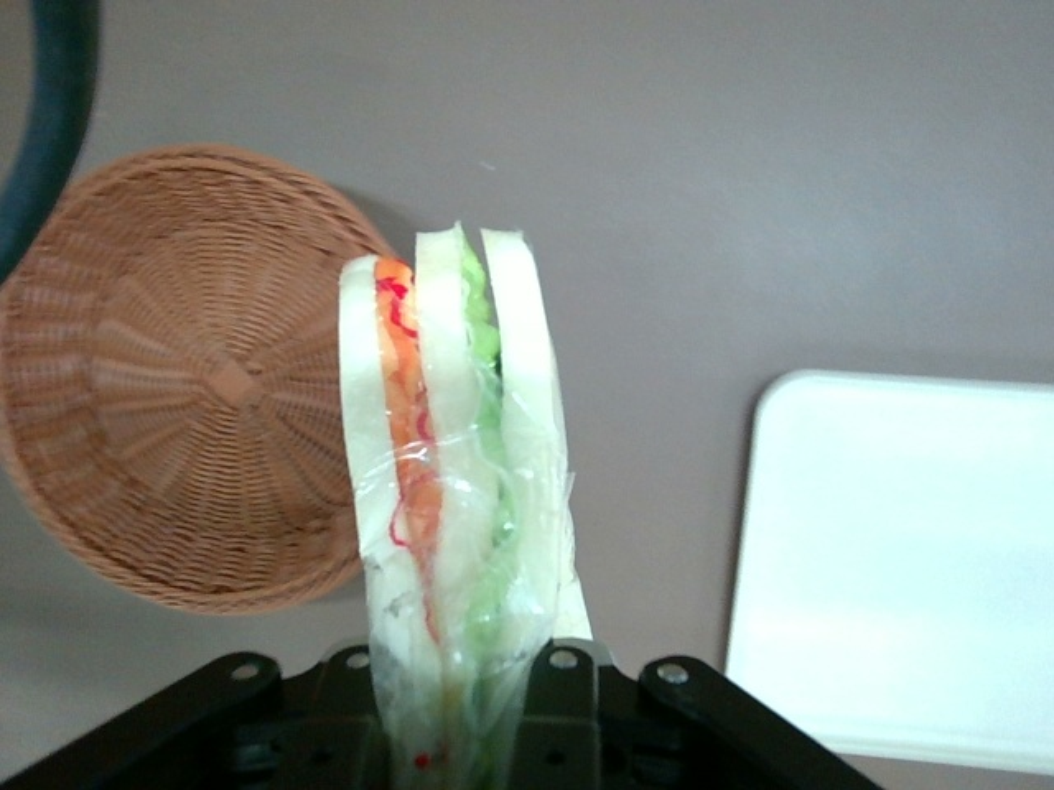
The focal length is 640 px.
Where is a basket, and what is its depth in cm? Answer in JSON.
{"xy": [165, 379], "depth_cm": 43.4}
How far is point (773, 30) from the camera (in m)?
0.396
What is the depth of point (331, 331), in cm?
41.9
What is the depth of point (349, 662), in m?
0.115
